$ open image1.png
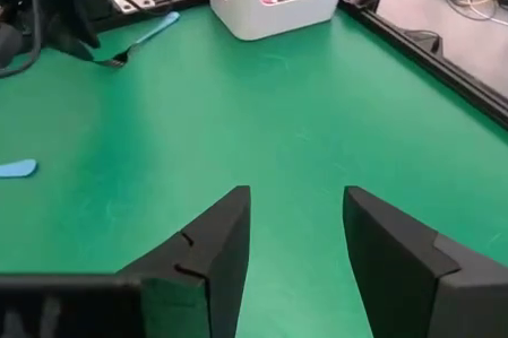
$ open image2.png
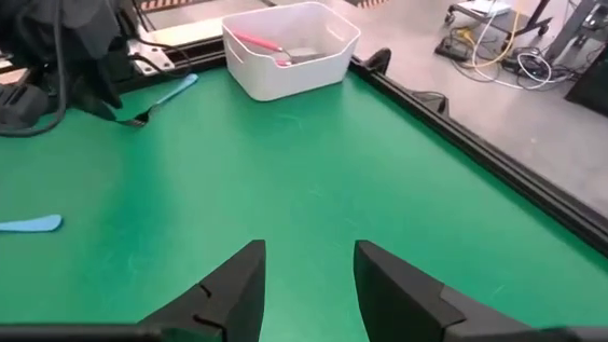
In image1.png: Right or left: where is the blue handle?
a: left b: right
a

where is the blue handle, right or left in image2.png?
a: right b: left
b

